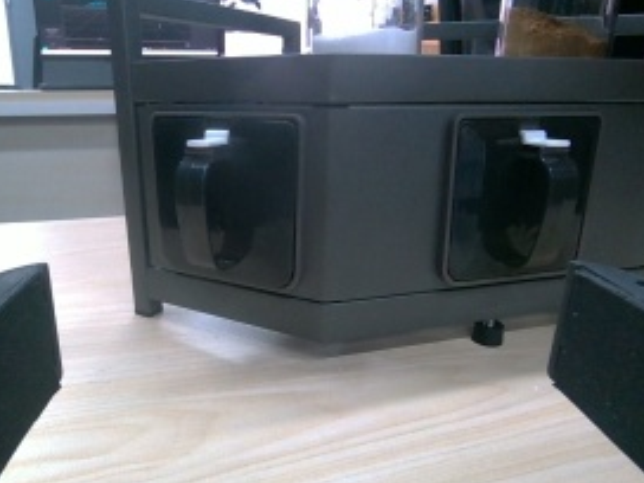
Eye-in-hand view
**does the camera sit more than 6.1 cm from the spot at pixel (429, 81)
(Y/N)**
Y

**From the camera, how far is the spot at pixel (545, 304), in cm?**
around 18.8 cm

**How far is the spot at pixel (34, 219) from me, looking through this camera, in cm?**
around 142.7 cm

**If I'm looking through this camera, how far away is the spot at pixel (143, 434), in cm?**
around 11.5 cm

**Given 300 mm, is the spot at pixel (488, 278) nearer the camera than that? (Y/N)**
Y

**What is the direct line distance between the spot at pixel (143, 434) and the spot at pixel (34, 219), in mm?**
around 1547 mm

